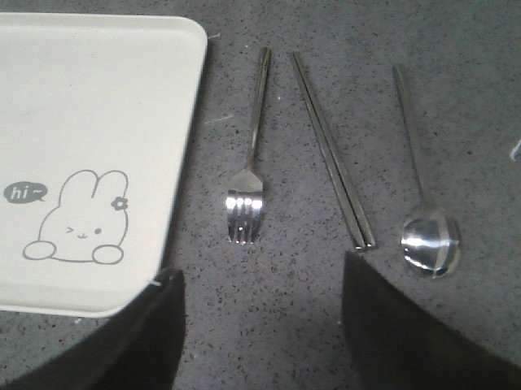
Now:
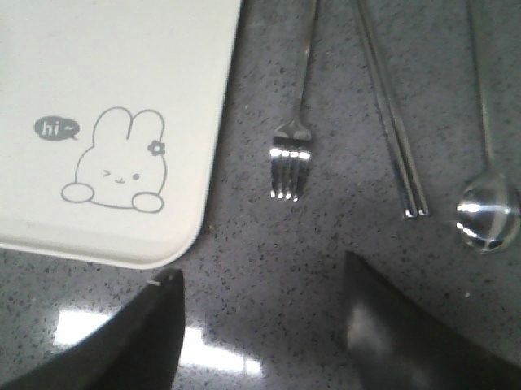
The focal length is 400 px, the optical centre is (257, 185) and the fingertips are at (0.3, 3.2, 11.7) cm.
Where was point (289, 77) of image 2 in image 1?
[244, 137]
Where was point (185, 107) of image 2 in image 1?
[148, 166]
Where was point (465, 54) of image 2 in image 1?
[395, 110]
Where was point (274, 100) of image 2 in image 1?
[231, 156]
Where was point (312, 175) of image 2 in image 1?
[267, 219]
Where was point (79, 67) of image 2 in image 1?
[51, 139]
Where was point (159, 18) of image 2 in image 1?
[127, 95]
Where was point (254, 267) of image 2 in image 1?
[212, 311]
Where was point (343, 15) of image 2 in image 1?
[289, 86]
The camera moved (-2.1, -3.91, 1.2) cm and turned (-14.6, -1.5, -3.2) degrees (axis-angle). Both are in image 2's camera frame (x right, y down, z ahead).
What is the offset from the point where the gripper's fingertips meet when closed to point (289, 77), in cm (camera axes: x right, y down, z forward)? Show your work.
Match in image 1: (244, 137)
Lens distortion: small
Without the rotation = (244, 137) rotated by (14.6, 1.5, 3.2) degrees = (260, 28)
Disparity in y = 28 − 77 = -49 px
Pixels from centre = 28 − 185 = -157 px
Depth = (focal length × move down − pixels from centre × move ahead) / disparity = (400 × (-3.91) − (-157) × 1.2) / (-49) = (-1564 − (-188.4)) / (-49) = -1375.6 / (-49) = 28.1 cm
Right of the camera = (x − centre x) × depth / focal length = (289 − 257) × 28.1 / 400 = 2.2 cm
Down from the camera = (y − centre y) × depth / focal length = (77 − 185) × 28.1 / 400 = -7.6 cm
From the fingertips = (right, down, depth) − fingertips = (2.2, -7.6, 28.1) − (0.3, 3.2, 11.7) = (1.9, -10.8, 16.4) cm
Is that point where the fingertips would close? no
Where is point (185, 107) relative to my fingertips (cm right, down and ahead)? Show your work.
Match in image 1: (148, 166)
Lens distortion: small
Without the rotation = (148, 166) rotated by (14.6, 1.5, 3.2) degrees = (158, 55)
Disparity in y = 55 − 107 = -52 px
Pixels from centre = 55 − 185 = -130 px
Depth = (focal length × move down − pixels from centre × move ahead) / disparity = (400 × (-3.91) − (-130) × 1.2) / (-52) = (-1564 − (-156)) / (-52) = -1408 / (-52) = 27.1 cm
Right of the camera = (x − centre x) × depth / focal length = (185 − 257) × 27.1 / 400 = -4.9 cm
Down from the camera = (y − centre y) × depth / focal length = (107 − 185) × 27.1 / 400 = -5.3 cm
From the fingertips = (right, down, depth) − fingertips = (-4.9, -5.3, 27.1) − (0.3, 3.2, 11.7) = (-5.2, -8.5, 15.4) cm
Is that point where the fingertips would close? no
